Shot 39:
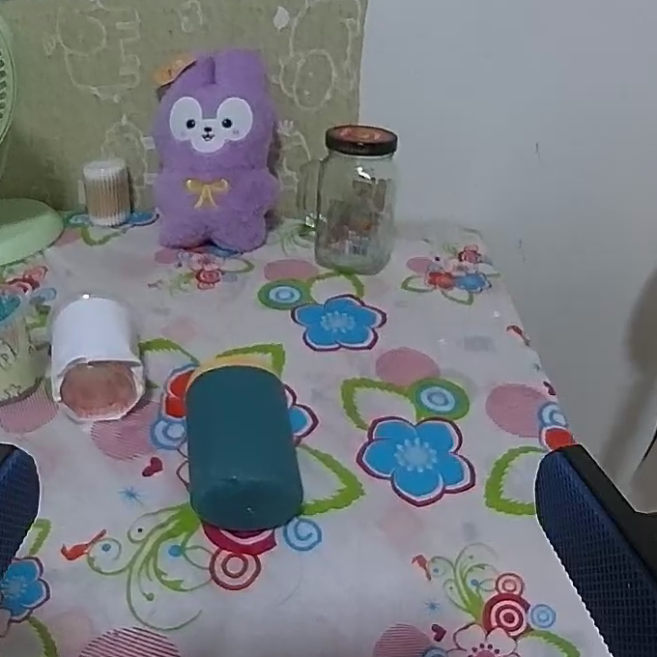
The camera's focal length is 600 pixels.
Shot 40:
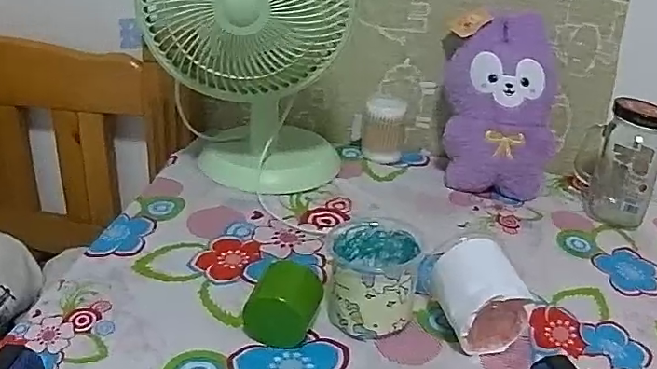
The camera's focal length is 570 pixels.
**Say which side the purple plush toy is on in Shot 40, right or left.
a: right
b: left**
a

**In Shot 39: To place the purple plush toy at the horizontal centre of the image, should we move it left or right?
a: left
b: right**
b

